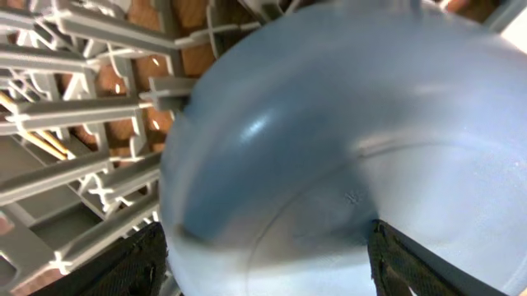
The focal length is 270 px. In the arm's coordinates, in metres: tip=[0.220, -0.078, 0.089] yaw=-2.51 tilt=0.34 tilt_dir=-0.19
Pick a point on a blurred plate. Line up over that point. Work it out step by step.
Blurred plate: pixel (330, 148)
Going straight down, the gripper lands at: (262, 240)
Offset right in the picture ≈ 0.022 m
Offset up in the picture ≈ 0.036 m
Picture right, in the arm's axes = (cos(yaw), sin(yaw)) = (cos(-2.51), sin(-2.51)) = (-0.807, -0.590)
Picture up, in the arm's axes = (-sin(yaw), cos(yaw)) = (0.590, -0.807)
Move = offset right * picture right + offset up * picture up = 0.022 * (-0.807, -0.590) + 0.036 * (0.590, -0.807) = (0.003, -0.042) m
New position = tip + move = (0.220, -0.078) + (0.003, -0.042) = (0.223, -0.120) m
Distance to move = sqrt(0.003^2 + (-0.042)^2) = 0.042 m
Lined up before moving (within 0.02 m)? 0.042 >= 0.02, so no
